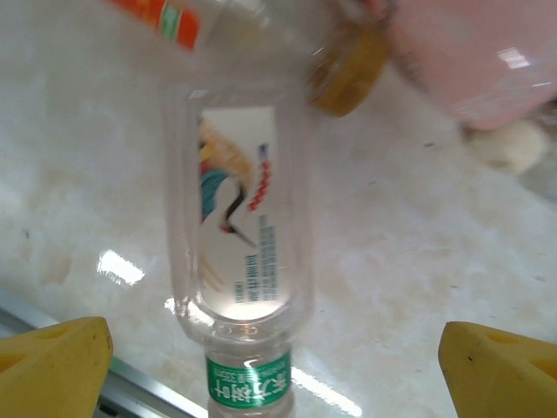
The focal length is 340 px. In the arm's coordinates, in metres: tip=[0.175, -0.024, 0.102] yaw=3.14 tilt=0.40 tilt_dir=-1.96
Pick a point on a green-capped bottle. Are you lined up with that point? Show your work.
Green-capped bottle: pixel (238, 252)
Spot straight below the gripper: (261, 297)
Offset right in the picture: about -0.008 m
Offset up in the picture: about 0.017 m
Picture right, in the arm's axes = (cos(yaw), sin(yaw)) = (cos(3.14), sin(3.14)) = (-1.000, 0.002)
Picture up, in the arm's axes = (-sin(yaw), cos(yaw)) = (-0.002, -1.000)
Move = offset right * picture right + offset up * picture up = -0.008 * (-1.000, 0.002) + 0.017 * (-0.002, -1.000) = (0.008, -0.017) m
Goal = tip + move = (0.175, -0.024) + (0.008, -0.017) = (0.183, -0.041) m
Length of the move = sqrt(0.008^2 + (-0.017)^2) = 0.019 m
Lined up (within 0.02 m)? 0.019 < 0.02, so yes
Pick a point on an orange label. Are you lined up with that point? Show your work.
Orange label: pixel (165, 19)
Spot straight below the gripper: (261, 297)
Offset right in the picture: about -0.035 m
Offset up in the picture: about 0.104 m
Picture right, in the arm's axes = (cos(yaw), sin(yaw)) = (cos(3.14), sin(3.14)) = (-1.000, 0.002)
Picture up, in the arm's axes = (-sin(yaw), cos(yaw)) = (-0.002, -1.000)
Move = offset right * picture right + offset up * picture up = -0.035 * (-1.000, 0.002) + 0.104 * (-0.002, -1.000) = (0.035, -0.104) m
Goal = tip + move = (0.175, -0.024) + (0.035, -0.104) = (0.210, -0.128) m
Length of the move = sqrt(0.035^2 + (-0.104)^2) = 0.110 m
Lined up (within 0.02 m)? 0.110 >= 0.02, so no
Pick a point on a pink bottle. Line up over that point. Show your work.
Pink bottle: pixel (479, 51)
Spot straight below the gripper: (261, 297)
Offset right in the picture: about 0.085 m
Offset up in the picture: about 0.093 m
Picture right, in the arm's axes = (cos(yaw), sin(yaw)) = (cos(3.14), sin(3.14)) = (-1.000, 0.002)
Picture up, in the arm's axes = (-sin(yaw), cos(yaw)) = (-0.002, -1.000)
Move = offset right * picture right + offset up * picture up = 0.085 * (-1.000, 0.002) + 0.093 * (-0.002, -1.000) = (-0.085, -0.093) m
Goal = tip + move = (0.175, -0.024) + (-0.085, -0.093) = (0.090, -0.117) m
Length of the move = sqrt((-0.085)^2 + (-0.093)^2) = 0.126 m
Lined up before the move (within 0.02 m)? 0.126 >= 0.02, so no
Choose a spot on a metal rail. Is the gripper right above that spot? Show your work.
Metal rail: pixel (130, 382)
Spot straight below the gripper: (261, 297)
Offset right in the picture: about -0.065 m
Offset up in the picture: about -0.066 m
Picture right, in the arm's axes = (cos(yaw), sin(yaw)) = (cos(3.14), sin(3.14)) = (-1.000, 0.002)
Picture up, in the arm's axes = (-sin(yaw), cos(yaw)) = (-0.002, -1.000)
Move = offset right * picture right + offset up * picture up = -0.065 * (-1.000, 0.002) + (-0.066) * (-0.002, -1.000) = (0.065, 0.066) m
Goal = tip + move = (0.175, -0.024) + (0.065, 0.066) = (0.240, 0.042) m
Length of the move = sqrt(0.065^2 + 0.066^2) = 0.093 m
Lined up (within 0.02 m)? 0.093 >= 0.02, so no
